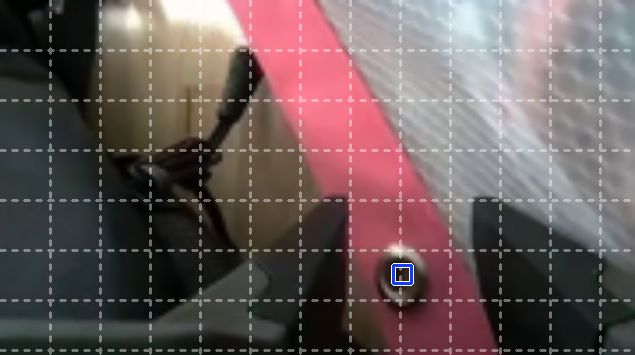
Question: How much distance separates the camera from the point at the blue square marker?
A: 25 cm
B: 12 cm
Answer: B

